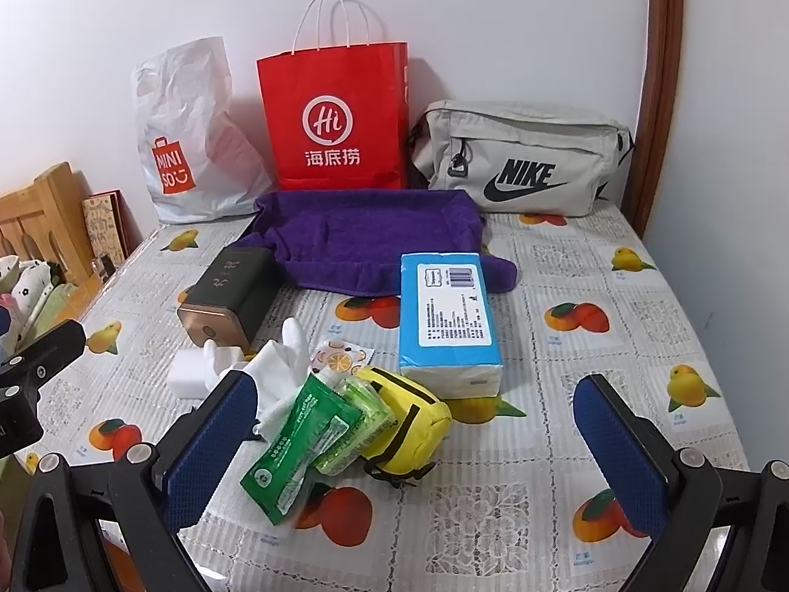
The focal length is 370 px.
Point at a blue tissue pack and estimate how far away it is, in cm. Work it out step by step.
Pixel: (446, 335)
Edges: (399, 326), (493, 326)
Apparent size = 493 − 399 = 94 px
Actual size ≈ 8.7 cm
Depth = focal length × actual size / apparent size = 370 × 8.7 / 94 = 34.2 cm
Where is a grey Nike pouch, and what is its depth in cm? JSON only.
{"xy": [517, 157], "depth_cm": 56.1}
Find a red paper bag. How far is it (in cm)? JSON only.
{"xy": [335, 105], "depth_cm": 54.3}
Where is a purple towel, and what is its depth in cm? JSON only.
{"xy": [342, 242], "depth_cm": 54.9}
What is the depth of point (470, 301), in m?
0.362
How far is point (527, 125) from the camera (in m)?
0.557
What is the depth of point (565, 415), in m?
0.313
